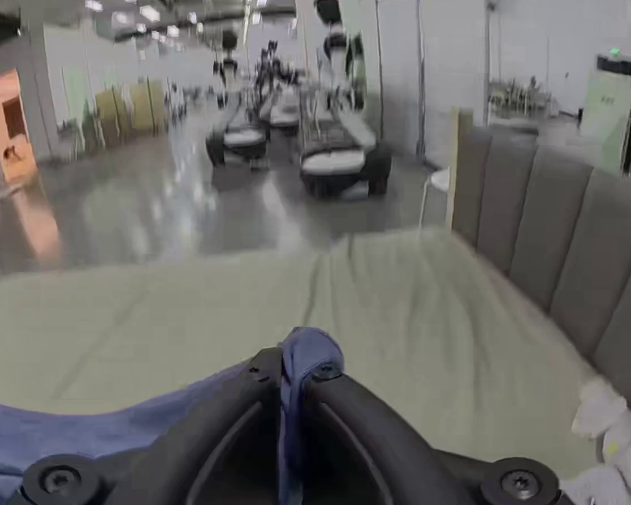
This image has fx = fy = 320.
Looking through the camera, the surface at (100, 57) is about 5.6 m away.
The camera is separated from the surface at (418, 329) by 0.7 m.
Looking through the camera, the surface at (542, 297) is about 0.6 m away.
The camera depth at the surface at (242, 67) is 3.1 m.
